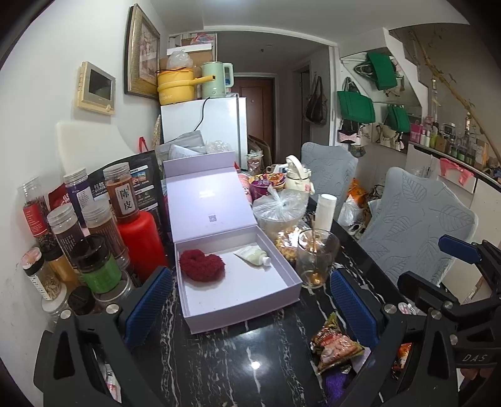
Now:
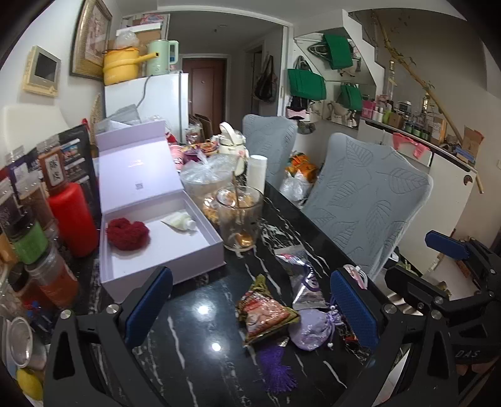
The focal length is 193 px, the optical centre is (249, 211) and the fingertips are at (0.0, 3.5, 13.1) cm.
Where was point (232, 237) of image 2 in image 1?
[304, 274]
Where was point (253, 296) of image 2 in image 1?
[328, 333]
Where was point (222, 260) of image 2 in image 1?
[297, 297]
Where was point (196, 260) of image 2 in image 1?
[275, 298]
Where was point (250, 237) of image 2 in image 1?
[321, 276]
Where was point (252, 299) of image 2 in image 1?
[328, 335]
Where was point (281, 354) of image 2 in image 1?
[344, 380]
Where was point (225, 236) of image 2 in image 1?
[301, 275]
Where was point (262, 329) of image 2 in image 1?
[334, 360]
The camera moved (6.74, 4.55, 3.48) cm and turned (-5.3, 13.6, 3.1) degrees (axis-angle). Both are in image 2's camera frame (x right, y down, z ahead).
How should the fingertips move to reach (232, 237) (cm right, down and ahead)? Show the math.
Match in image 1: (304, 274)
Lens distortion: too large to triangulate
Depth by eye ≈ 35.7 cm
Right of the camera = (x − centre x) × depth / focal length = (232 − 249) × 35.7 / 193 = -3.1 cm
Down from the camera = (y − centre y) × depth / focal length = (237 − 211) × 35.7 / 193 = 4.8 cm
From the fingertips = (right, down, depth) − fingertips = (-3.1, 4.8, 35.7) − (0.0, 3.5, 13.1) = (-3.1, 1.3, 22.6) cm
Would closing now pinch that exact spot? no
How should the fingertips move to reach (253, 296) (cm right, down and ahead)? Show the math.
Match in image 1: (328, 333)
Lens distortion: too large to triangulate
Depth by eye ≈ 24.7 cm
Right of the camera ≈ 0.5 cm
Down from the camera ≈ 11.7 cm
From the fingertips = (right, down, depth) − fingertips = (0.5, 11.7, 24.7) − (0.0, 3.5, 13.1) = (0.5, 8.2, 11.6) cm
Would closing now pinch that exact spot? no
